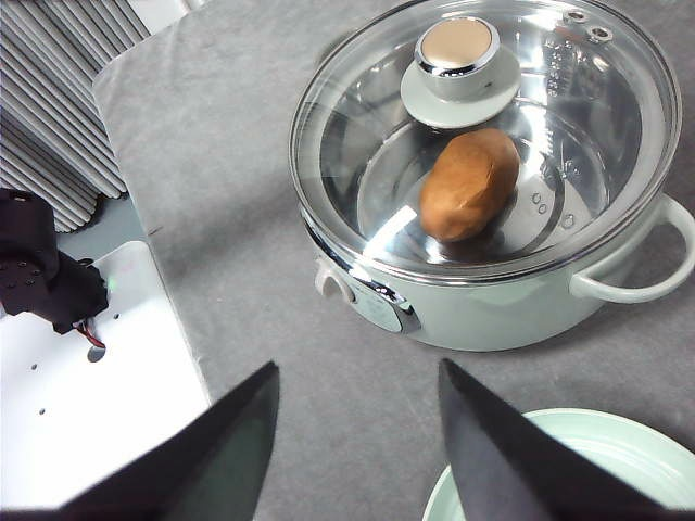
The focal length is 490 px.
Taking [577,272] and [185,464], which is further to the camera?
[577,272]

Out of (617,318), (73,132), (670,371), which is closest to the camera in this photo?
(670,371)

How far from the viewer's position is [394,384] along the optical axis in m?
0.388

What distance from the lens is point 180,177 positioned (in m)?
0.555

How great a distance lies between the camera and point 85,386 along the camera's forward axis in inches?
17.96

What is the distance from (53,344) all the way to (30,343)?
0.028 metres

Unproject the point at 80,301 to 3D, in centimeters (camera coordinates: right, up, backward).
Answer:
(-26.3, -4.0, -47.0)

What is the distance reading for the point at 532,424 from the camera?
93 millimetres

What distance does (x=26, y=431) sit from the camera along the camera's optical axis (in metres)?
0.450

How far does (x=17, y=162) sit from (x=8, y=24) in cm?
41.6

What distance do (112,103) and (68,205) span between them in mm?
1164

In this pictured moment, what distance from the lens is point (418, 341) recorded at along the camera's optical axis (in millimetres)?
361

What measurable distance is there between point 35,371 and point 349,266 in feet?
1.201

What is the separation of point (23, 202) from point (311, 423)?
29.7 cm

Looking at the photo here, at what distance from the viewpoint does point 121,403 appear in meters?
0.440

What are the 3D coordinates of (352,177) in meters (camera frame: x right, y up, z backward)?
(-0.004, 0.068, -0.410)

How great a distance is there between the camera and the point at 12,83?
4.267 ft

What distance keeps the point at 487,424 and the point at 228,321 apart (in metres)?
0.390

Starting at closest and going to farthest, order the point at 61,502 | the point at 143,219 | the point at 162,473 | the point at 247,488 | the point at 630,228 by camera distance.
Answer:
the point at 162,473 < the point at 247,488 < the point at 630,228 < the point at 61,502 < the point at 143,219

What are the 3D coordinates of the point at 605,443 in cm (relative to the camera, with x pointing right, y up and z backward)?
(16.2, -12.0, -32.3)

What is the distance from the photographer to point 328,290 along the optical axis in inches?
13.53

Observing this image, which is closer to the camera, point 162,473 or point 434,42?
point 162,473

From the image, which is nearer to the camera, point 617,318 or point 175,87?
point 617,318
